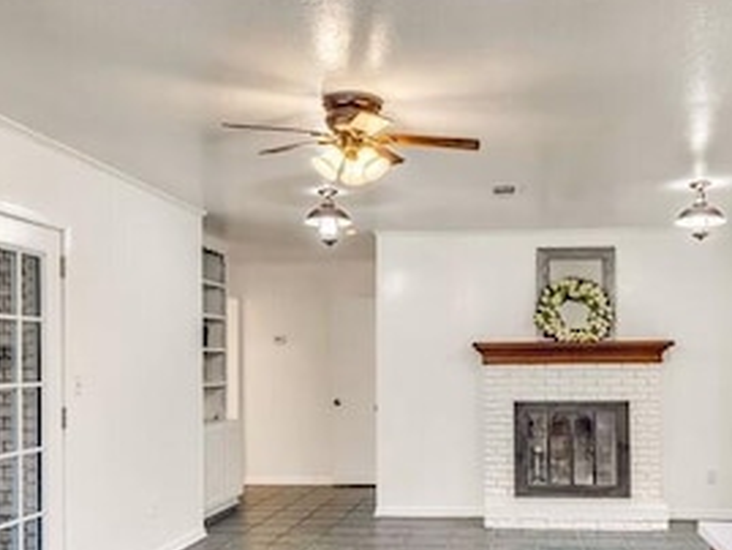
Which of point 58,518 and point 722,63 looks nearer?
point 722,63

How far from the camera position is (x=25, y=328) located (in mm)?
4330

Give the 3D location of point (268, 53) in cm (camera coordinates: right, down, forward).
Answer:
(-33, -77, 312)

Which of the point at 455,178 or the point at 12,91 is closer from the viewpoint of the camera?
the point at 12,91

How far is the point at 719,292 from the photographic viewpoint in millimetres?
6822

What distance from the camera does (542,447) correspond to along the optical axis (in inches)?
263

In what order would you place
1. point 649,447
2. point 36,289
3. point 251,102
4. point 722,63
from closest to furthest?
point 722,63, point 251,102, point 36,289, point 649,447

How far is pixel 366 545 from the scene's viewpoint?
592 cm

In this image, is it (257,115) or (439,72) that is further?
(257,115)

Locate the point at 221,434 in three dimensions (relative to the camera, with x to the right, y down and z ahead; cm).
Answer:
(-125, 142, 746)

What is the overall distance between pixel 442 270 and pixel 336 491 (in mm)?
2758

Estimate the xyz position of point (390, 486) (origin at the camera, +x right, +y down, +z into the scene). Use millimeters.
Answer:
(219, 1806, 7037)

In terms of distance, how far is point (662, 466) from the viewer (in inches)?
258

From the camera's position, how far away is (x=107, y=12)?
2858mm

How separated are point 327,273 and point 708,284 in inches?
155

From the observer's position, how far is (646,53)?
120 inches

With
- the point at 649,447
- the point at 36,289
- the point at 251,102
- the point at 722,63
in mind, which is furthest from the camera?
the point at 649,447

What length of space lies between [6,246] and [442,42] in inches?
93.1

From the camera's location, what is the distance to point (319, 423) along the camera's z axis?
893cm

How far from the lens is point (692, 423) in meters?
6.78

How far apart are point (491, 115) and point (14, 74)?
194cm

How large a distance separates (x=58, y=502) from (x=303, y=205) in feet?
8.58

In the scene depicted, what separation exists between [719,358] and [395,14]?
515cm
